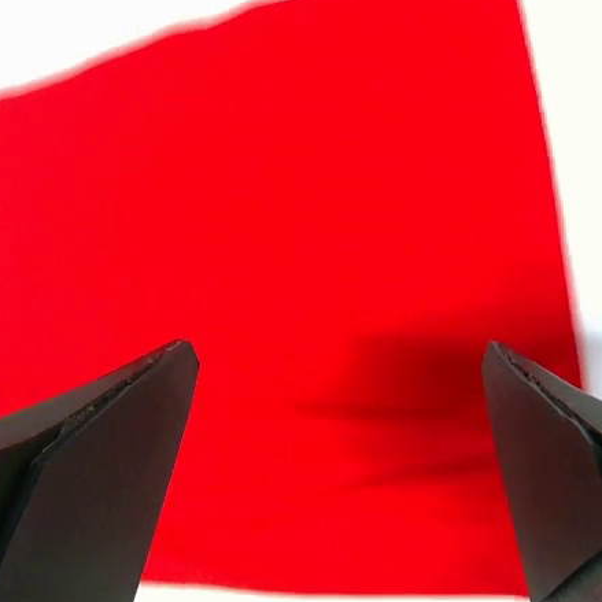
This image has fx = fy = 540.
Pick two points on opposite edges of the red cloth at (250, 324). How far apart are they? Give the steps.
True span ≈ 33.1 cm
Endpoints: (250, 10), (250, 587)
Apparent span = 587 − 10 = 577 px
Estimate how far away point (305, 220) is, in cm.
27.7
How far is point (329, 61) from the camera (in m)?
0.26
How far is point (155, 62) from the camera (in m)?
0.28
